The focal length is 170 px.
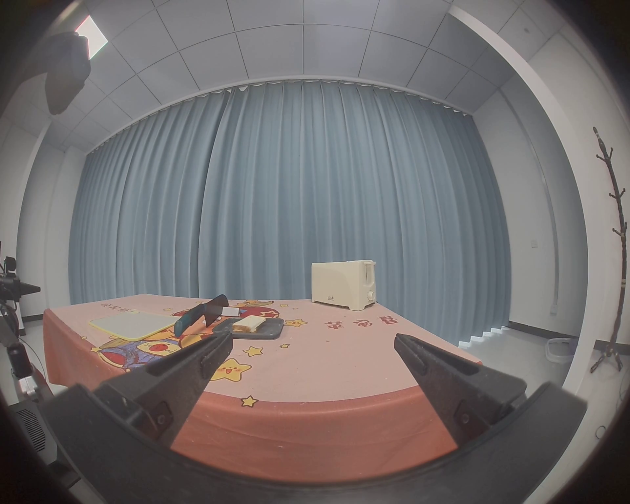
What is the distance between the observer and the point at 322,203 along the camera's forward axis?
49.37 inches

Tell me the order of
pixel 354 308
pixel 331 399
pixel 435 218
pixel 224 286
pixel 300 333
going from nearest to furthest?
pixel 331 399 < pixel 300 333 < pixel 354 308 < pixel 224 286 < pixel 435 218

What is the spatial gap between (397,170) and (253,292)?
152.0cm

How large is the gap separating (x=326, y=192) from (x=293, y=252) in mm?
522

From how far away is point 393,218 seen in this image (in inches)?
49.75

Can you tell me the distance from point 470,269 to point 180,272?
254.0 cm

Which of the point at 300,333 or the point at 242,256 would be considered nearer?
the point at 300,333

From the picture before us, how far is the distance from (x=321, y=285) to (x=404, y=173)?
4.189ft

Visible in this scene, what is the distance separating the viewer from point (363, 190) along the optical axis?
126.8 cm

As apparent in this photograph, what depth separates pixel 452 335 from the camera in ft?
3.990

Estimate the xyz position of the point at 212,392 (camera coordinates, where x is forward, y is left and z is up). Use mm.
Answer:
(153, 127, -174)

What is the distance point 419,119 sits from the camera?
1325mm

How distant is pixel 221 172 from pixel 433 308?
2.128 metres

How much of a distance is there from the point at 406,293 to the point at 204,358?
142.9 cm

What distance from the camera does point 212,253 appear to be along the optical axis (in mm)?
1201

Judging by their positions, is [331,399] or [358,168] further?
[358,168]

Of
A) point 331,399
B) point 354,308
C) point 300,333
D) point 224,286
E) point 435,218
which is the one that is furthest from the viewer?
point 435,218

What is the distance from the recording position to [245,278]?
1208 mm

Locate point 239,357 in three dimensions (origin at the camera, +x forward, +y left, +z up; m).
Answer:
(0.248, 0.129, -0.179)

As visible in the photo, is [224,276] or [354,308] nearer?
[354,308]

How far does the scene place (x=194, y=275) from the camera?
45.93 inches

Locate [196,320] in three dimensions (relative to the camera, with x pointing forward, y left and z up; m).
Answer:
(0.310, 0.259, -0.147)

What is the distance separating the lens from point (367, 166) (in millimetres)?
1276
